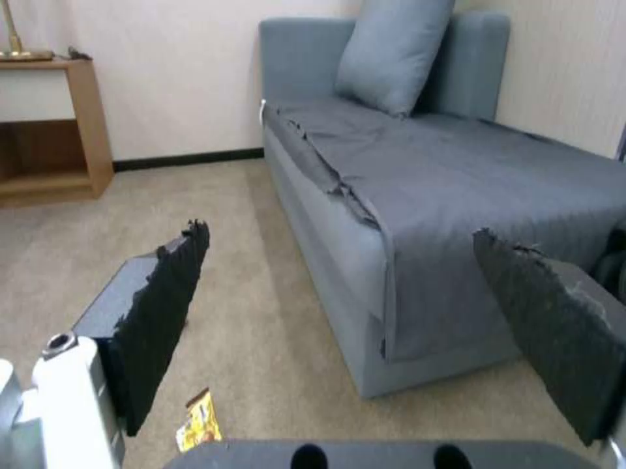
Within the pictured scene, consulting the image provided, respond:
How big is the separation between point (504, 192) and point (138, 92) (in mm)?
1728

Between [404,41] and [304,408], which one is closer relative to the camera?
[304,408]

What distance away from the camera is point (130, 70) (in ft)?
5.318

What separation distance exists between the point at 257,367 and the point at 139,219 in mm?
855

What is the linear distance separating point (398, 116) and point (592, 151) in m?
0.580

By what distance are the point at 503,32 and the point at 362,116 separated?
0.532 m

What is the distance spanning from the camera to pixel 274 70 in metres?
1.671

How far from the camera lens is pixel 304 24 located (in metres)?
1.650

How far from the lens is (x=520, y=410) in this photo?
0.657 meters

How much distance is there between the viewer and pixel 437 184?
0.670 meters

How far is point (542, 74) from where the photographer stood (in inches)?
40.31

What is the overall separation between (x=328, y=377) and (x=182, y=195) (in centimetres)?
107.2

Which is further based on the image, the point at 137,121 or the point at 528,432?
the point at 137,121

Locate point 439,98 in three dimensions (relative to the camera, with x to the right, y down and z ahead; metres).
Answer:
(0.514, -0.418, 1.284)

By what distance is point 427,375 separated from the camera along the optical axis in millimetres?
685

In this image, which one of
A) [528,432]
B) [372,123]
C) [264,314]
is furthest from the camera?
[372,123]

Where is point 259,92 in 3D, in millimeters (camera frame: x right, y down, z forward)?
(-307, -621, 1829)

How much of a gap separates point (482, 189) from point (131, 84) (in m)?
1.708

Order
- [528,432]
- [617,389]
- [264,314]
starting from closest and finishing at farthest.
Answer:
1. [617,389]
2. [528,432]
3. [264,314]

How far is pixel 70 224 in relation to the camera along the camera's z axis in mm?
1253

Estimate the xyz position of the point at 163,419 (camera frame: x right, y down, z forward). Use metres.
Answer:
(-0.300, 0.278, 0.632)

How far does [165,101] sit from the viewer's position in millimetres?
1705

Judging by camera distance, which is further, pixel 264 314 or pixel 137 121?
pixel 137 121
